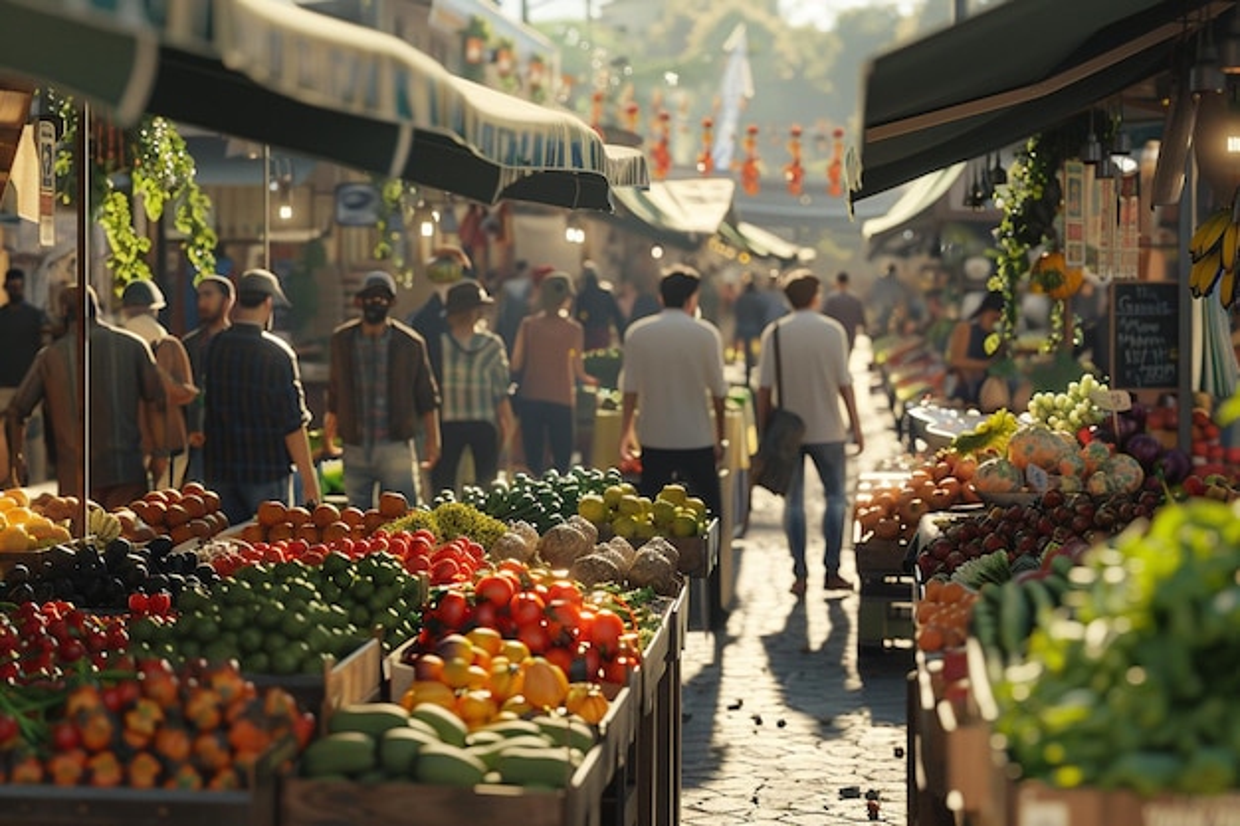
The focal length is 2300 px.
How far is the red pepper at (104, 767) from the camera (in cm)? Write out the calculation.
Edges: (105, 750), (105, 787)
True size ≈ 8.3 cm
Size in the image = 787 - 750 = 37 px
Depth = focal length × true size / size in the image = 2300 × 8.3 / 37 = 515.9 cm
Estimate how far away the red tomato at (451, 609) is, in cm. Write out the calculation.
Edges: (453, 589), (453, 630)
True size ≈ 12.5 cm
Size in the image = 630 - 589 = 41 px
Depth = focal length × true size / size in the image = 2300 × 12.5 / 41 = 701.2 cm
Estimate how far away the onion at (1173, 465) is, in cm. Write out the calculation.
Edges: (1154, 467), (1192, 467)
True size ≈ 18.3 cm
Size in the image = 1192 - 1154 = 38 px
Depth = focal length × true size / size in the image = 2300 × 18.3 / 38 = 1107.6 cm
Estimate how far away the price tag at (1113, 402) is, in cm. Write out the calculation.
Edges: (1091, 399), (1132, 402)
True size ≈ 21.5 cm
Size in the image = √((1132 - 1091)² + (402 - 399)²) = 41 px
Depth = focal length × true size / size in the image = 2300 × 21.5 / 41 = 1206.1 cm
